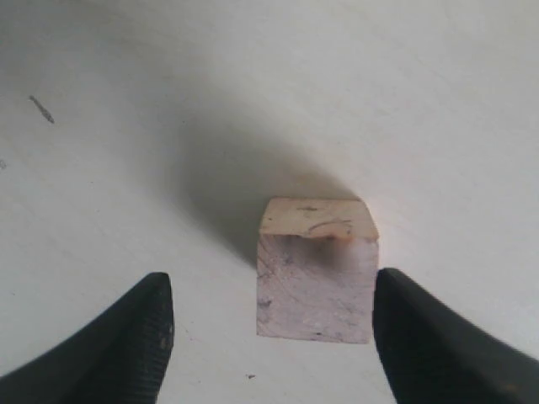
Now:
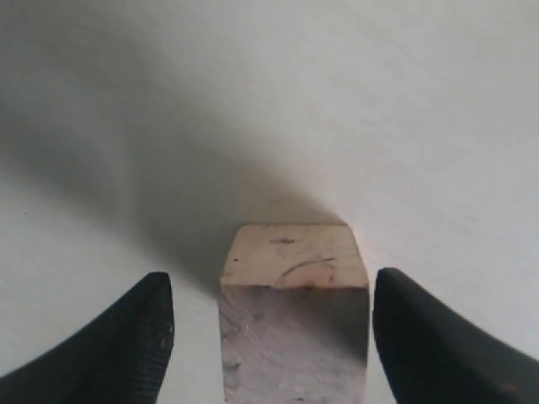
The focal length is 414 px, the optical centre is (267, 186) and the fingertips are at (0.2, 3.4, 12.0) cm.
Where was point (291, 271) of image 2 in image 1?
[316, 227]
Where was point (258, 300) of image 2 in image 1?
[289, 248]
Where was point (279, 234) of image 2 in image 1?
[304, 204]
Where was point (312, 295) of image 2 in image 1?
[332, 243]
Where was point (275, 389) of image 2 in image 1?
[299, 323]
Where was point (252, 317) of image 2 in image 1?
[283, 261]
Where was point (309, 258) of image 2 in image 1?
[330, 220]
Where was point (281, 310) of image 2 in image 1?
[307, 256]
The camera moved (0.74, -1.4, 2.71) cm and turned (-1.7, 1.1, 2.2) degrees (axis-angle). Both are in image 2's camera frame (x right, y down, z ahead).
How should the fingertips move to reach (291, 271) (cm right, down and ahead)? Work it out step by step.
Same point in image 1: (316, 227)
Lens distortion: small
With the camera's turn undone = (316, 227) rotated by (1.7, -1.1, -2.2) degrees = (309, 213)
Disparity in y = 213 − 271 = -58 px
Pixels from centre = 213 − 186 = 27 px
Depth = (focal length × move down − pixels from centre × move ahead) / disparity = (414 × (-1.4) − 27 × 2.71) / (-58) = (-579.6 − 73.17) / (-58) = -652.77 / (-58) = 11.3 cm
Right of the camera = (x − centre x) × depth / focal length = (291 − 267) × 11.3 / 414 = 0.7 cm
Down from the camera = (y − centre y) × depth / focal length = (271 − 186) × 11.3 / 414 = 2.3 cm
From the fingertips = (right, down, depth) − fingertips = (0.7, 2.3, 11.3) − (0.2, 3.4, 12.0) = (0.5, -1.1, -0.7) cm
Between the fingers? maybe
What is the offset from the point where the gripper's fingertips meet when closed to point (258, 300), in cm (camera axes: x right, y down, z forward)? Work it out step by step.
Same point in image 1: (289, 248)
Lens distortion: small
With the camera's turn undone = (289, 248) rotated by (1.7, -1.1, -2.2) degrees = (283, 235)
Disparity in y = 235 − 300 = -65 px
Pixels from centre = 235 − 186 = 49 px
Depth = (focal length × move down − pixels from centre × move ahead) / disparity = (414 × (-1.4) − 49 × 2.71) / (-65) = (-579.6 − 132.79) / (-65) = -712.39 / (-65) = 11.0 cm
Right of the camera = (x − centre x) × depth / focal length = (258 − 267) × 11.0 / 414 = -0.2 cm
Down from the camera = (y − centre y) × depth / focal length = (300 − 186) × 11.0 / 414 = 3.0 cm
From the fingertips = (right, down, depth) − fingertips = (-0.2, 3.0, 11.0) − (0.2, 3.4, 12.0) = (-0.4, -0.4, -1.0) cm
Between the fingers? yes
